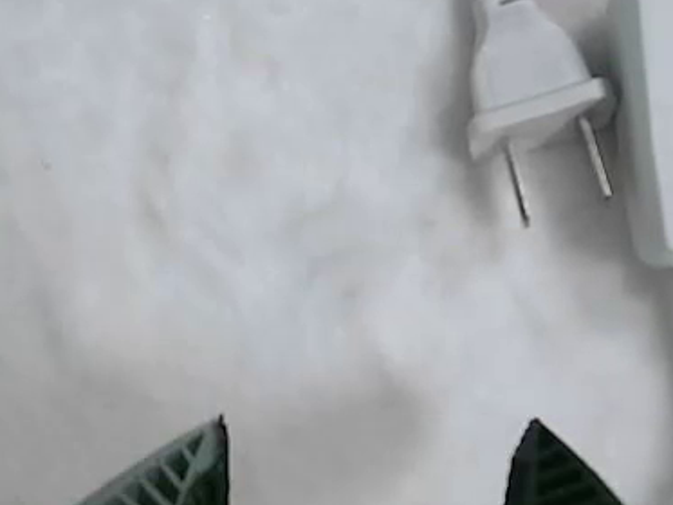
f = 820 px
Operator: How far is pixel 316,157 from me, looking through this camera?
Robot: 13.9cm.
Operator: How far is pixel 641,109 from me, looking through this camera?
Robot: 12.1cm.
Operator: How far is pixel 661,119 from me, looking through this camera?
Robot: 11.9cm.
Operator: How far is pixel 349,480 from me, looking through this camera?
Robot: 13.7cm.
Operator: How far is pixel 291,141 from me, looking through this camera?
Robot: 13.9cm.
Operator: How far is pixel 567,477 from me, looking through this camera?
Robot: 10.8cm.
